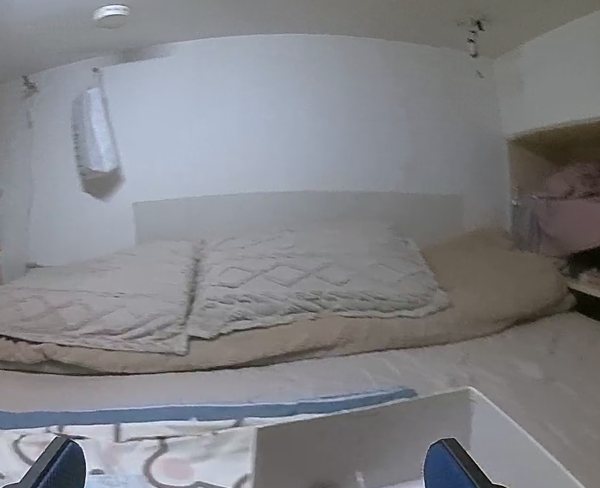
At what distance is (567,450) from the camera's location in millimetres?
450

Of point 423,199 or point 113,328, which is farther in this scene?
point 423,199

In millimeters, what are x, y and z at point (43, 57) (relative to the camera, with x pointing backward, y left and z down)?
(-1075, 829, -698)

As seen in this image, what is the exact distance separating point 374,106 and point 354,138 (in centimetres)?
14.5

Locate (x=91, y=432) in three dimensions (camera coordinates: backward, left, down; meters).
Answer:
(-0.521, 0.328, 0.286)

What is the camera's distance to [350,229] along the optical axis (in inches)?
48.41

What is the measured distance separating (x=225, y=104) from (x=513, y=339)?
3.674 feet

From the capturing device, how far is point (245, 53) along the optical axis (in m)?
1.279

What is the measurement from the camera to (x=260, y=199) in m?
1.317

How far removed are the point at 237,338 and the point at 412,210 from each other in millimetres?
796

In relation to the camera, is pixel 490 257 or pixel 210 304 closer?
pixel 210 304

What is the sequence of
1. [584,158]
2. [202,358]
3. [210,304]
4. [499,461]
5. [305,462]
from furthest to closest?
[584,158] → [210,304] → [202,358] → [305,462] → [499,461]

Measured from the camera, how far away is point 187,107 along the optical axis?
4.155 feet

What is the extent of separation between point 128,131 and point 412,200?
0.996 m

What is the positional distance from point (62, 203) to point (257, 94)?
2.494 feet

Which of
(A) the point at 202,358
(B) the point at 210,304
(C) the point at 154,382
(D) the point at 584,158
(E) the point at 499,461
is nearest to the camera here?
(E) the point at 499,461

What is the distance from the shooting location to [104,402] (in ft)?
2.301

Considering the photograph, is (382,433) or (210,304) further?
(210,304)

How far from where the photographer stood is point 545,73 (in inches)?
44.19

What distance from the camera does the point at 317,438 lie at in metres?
0.407

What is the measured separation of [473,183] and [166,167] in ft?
3.601

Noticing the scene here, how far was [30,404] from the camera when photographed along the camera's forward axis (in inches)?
25.82

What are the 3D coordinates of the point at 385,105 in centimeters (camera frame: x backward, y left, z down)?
(-136.0, -30.8, -50.2)
